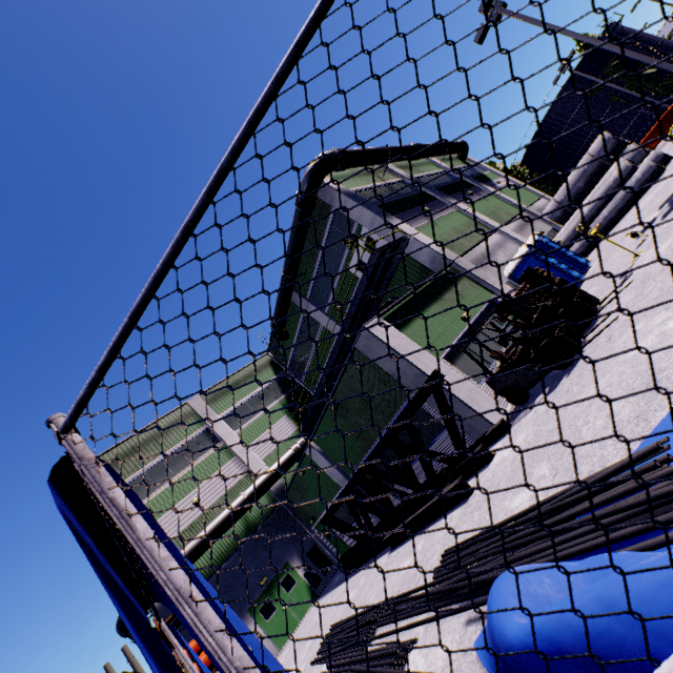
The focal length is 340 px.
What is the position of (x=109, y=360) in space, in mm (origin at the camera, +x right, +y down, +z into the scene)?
(-789, 82, 1171)

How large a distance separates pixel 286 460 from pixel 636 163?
2772 centimetres

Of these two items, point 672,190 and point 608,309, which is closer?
point 608,309

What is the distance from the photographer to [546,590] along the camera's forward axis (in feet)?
9.89

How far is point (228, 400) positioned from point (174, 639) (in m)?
22.2

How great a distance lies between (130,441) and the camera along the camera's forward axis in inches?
866

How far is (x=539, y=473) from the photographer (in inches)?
224

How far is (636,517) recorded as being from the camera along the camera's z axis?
301cm

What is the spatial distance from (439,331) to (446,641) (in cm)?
921

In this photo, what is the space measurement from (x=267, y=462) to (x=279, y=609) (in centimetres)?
820

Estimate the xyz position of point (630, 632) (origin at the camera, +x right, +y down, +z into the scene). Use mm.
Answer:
(1766, 1778, 2021)

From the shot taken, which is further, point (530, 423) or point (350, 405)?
point (350, 405)

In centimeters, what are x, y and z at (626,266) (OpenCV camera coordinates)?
(871, -210, 1012)

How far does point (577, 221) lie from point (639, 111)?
117ft

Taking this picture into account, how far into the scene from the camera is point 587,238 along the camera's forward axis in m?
0.75

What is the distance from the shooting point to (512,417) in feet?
31.3

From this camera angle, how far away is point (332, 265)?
21.6 m

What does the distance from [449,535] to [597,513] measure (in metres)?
4.90

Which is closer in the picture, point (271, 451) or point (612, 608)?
point (612, 608)

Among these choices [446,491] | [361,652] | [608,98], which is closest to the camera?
[361,652]

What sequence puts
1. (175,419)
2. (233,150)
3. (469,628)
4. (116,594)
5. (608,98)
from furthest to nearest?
(608,98) → (175,419) → (469,628) → (116,594) → (233,150)

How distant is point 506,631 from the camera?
9.08 feet

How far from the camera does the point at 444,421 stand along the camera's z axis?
10.2 metres
